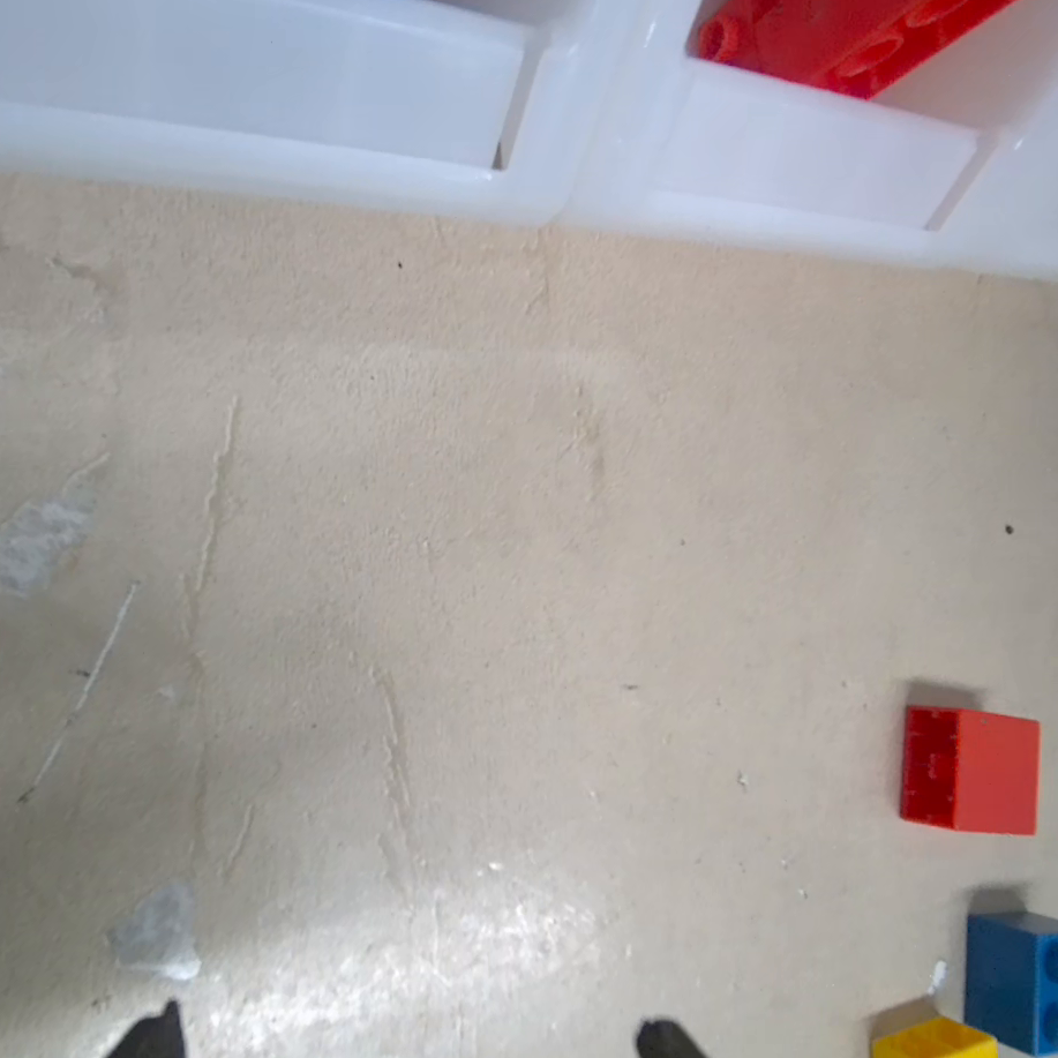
**Would tapping the red lego at pixel (970,755) from the right move it closer to the middle of the image? Answer in JSON.**
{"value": "yes"}

**Ranked by vertical place in the image, with rank 1 nearest the top edge, which of the red lego at pixel (970,755) or the blue lego at pixel (1040,961) has the higher-numbered rank? Answer in JSON.**
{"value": "the blue lego"}

**Pushing a blind up over this picture from the bottom, which disappears first: the blue lego at pixel (1040,961) or the red lego at pixel (970,755)? Answer in JSON.**
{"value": "the blue lego"}

